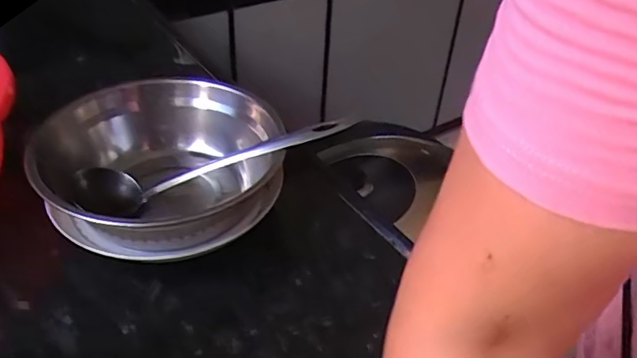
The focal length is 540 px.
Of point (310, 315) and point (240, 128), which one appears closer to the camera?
point (310, 315)

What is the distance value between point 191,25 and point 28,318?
87.8 centimetres

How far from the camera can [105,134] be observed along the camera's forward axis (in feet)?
1.553

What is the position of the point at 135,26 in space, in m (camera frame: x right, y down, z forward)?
(-0.310, -0.259, 0.917)

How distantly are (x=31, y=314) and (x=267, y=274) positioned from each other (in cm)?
17.9

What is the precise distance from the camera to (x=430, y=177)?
0.985 metres

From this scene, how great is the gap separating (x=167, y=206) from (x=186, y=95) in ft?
0.385

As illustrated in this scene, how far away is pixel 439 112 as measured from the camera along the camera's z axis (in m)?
1.799

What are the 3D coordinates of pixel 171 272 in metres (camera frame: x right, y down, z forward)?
(-0.116, 0.074, 0.426)

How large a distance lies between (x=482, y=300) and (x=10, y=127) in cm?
64.1

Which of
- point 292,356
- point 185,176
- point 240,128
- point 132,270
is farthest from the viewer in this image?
point 240,128

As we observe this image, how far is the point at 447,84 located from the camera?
1.732 meters

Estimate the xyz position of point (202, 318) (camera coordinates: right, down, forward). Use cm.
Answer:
(-8.7, 10.5, 40.5)

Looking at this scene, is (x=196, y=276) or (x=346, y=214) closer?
(x=196, y=276)

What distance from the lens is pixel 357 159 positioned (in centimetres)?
90.3

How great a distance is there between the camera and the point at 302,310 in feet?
1.376

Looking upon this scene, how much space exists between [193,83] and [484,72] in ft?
1.183

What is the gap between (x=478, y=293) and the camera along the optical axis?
224 millimetres

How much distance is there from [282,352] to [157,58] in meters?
0.824

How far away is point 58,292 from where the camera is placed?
1.389 feet

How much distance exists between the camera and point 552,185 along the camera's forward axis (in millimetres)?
185

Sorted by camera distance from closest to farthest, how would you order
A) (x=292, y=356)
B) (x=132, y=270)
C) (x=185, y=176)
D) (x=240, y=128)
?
(x=292, y=356) → (x=132, y=270) → (x=185, y=176) → (x=240, y=128)

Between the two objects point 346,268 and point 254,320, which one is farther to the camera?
point 346,268
